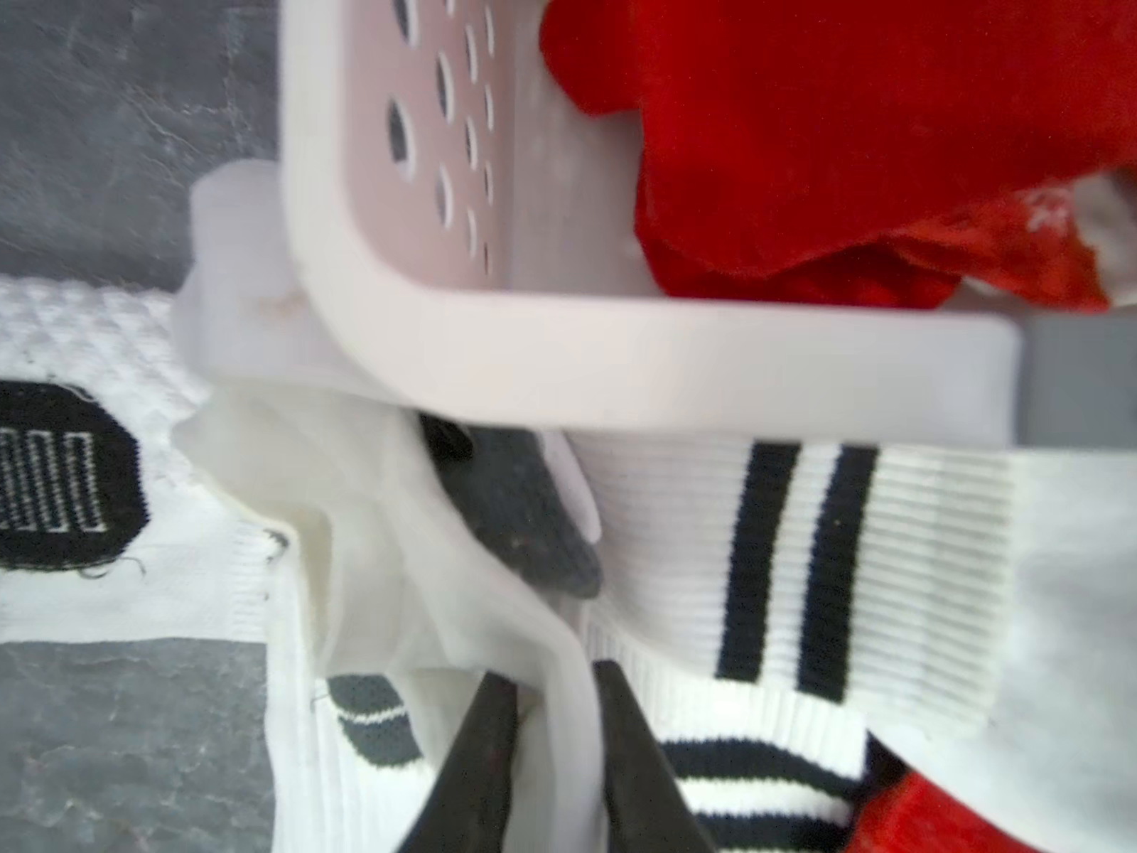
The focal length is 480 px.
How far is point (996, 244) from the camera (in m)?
0.093
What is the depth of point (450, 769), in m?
0.067
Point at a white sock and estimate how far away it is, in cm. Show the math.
Position in the image: (74, 540)
Endpoints: (65, 283), (67, 641)
Size in the image = √((67 - 65)² + (641 - 283)²) = 358 px
True size ≈ 8.8 cm
Depth = focal length × true size / size in the image = 480 × 8.8 / 358 = 11.8 cm
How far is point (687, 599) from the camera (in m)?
0.106
